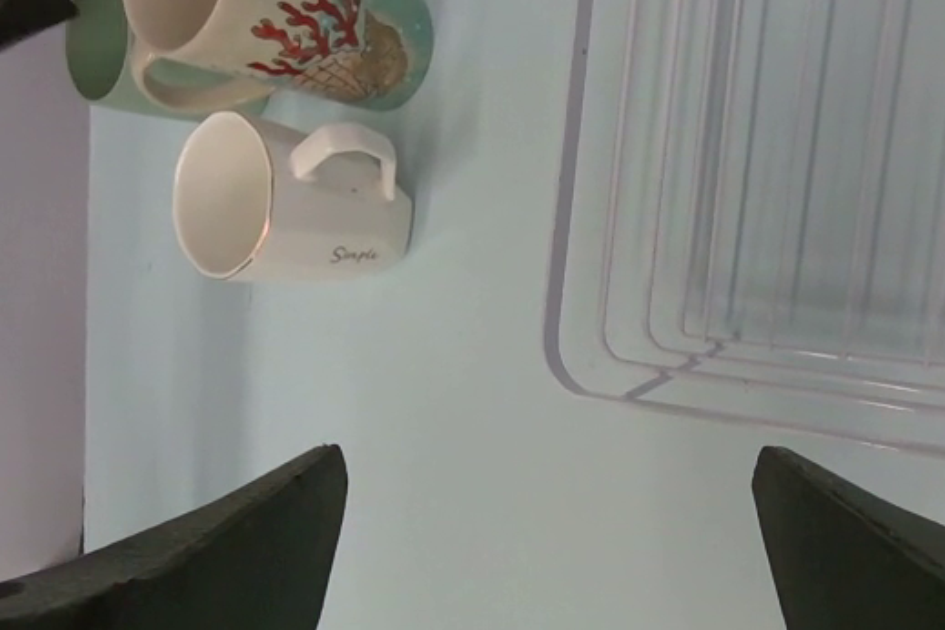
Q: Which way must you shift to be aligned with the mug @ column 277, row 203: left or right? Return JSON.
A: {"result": "left"}
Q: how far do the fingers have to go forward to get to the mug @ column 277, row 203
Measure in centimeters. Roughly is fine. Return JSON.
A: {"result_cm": 20}
